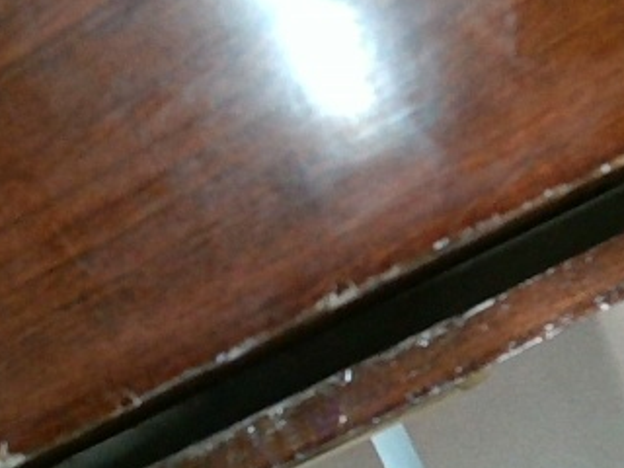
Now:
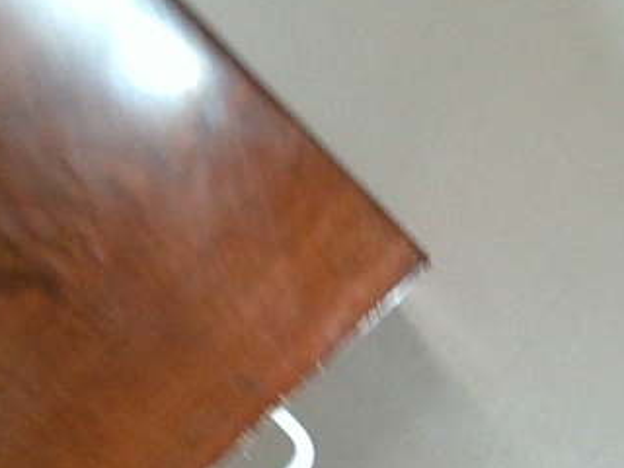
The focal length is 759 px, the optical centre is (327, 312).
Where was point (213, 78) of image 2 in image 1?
out of view
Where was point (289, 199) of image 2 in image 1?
out of view
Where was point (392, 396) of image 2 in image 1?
[545, 465]
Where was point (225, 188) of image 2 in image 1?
out of view
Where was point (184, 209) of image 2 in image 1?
out of view
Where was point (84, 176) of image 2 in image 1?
out of view
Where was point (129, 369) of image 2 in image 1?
[20, 67]
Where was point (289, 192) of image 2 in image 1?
out of view
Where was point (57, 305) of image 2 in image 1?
out of view
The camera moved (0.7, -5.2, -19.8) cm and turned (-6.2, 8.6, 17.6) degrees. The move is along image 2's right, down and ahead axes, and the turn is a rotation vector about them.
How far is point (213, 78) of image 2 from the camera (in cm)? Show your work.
Match in image 1: out of view, so can't triangulate
Depth ≈ 29.6 cm
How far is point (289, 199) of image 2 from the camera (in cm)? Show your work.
Match in image 1: out of view, so can't triangulate
Depth ≈ 29.8 cm
